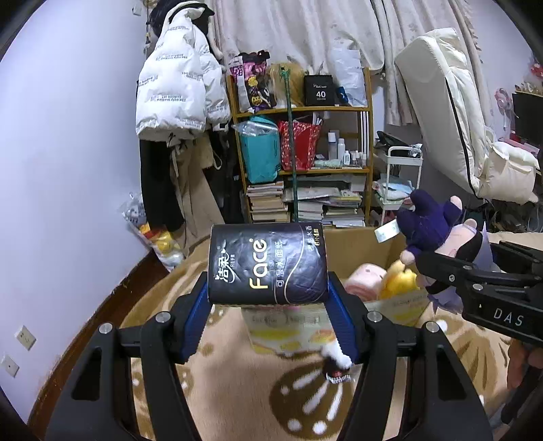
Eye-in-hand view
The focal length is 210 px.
[INFO] the beige patterned rug at [238, 383] distance to camera: 216 millimetres
[INFO] range the beige patterned rug at [238, 383] to the black tissue pack at [267, 265]: 227 millimetres
[INFO] further back: the small black-and-white plush at [334, 363] or the cluttered wooden shelf at [305, 153]: The cluttered wooden shelf
[INFO] direct distance the spot at [216, 168]–the cluttered wooden shelf at [305, 153]: 490 millimetres
[INFO] more distant: the open cardboard box at [353, 237] or the black tissue pack at [267, 265]: The open cardboard box
[INFO] straight-line distance the spot at [338, 129] to the spot at [149, 172]: 1072 millimetres
[INFO] range the pink plush at [367, 282] to the small black-and-white plush at [334, 363]: 130 millimetres
[INFO] foreground pick, the spot at [387, 145] vs the yellow plush at [400, 283]: The yellow plush at [400, 283]
